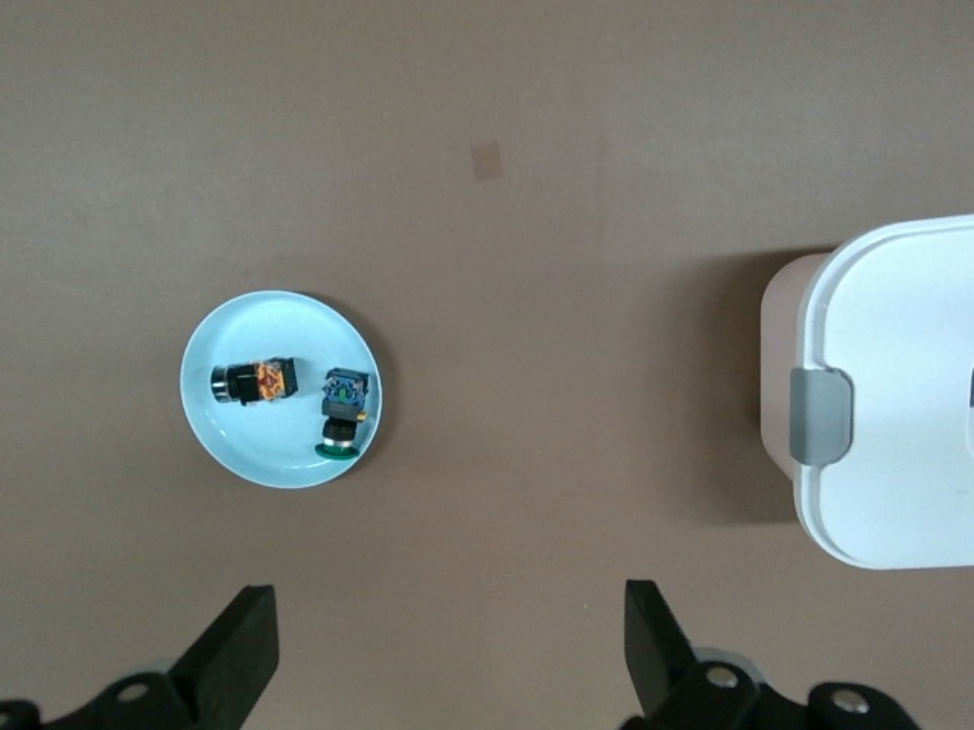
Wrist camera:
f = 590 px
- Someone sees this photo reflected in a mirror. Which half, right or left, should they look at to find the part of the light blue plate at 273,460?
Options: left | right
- right
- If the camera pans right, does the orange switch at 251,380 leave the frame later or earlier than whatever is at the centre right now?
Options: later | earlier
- earlier
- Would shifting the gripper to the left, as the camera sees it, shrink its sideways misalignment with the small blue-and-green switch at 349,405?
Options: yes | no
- yes
